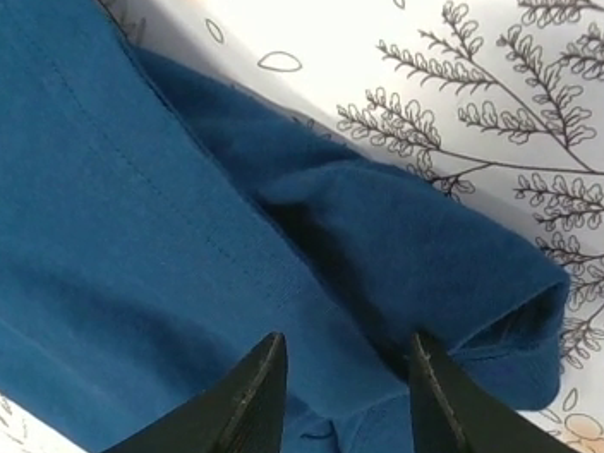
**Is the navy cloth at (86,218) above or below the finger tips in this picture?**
above

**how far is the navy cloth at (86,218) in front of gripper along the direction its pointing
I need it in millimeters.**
42 millimeters

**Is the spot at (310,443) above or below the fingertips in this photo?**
below

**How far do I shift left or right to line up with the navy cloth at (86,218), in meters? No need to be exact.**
left 0.07 meters

